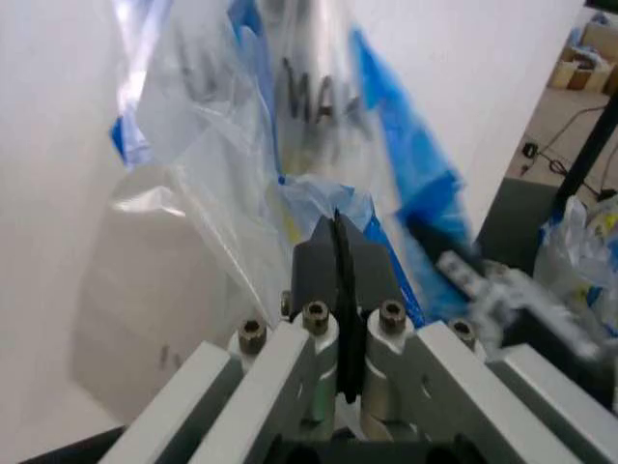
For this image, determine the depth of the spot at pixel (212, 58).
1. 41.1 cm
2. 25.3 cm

2

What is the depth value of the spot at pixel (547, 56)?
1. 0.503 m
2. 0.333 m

1

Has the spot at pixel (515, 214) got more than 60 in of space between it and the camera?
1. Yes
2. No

2

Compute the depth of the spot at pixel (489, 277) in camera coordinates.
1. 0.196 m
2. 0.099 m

1

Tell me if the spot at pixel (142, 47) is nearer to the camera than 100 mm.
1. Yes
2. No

2

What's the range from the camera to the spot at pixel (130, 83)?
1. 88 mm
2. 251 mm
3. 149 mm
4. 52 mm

2

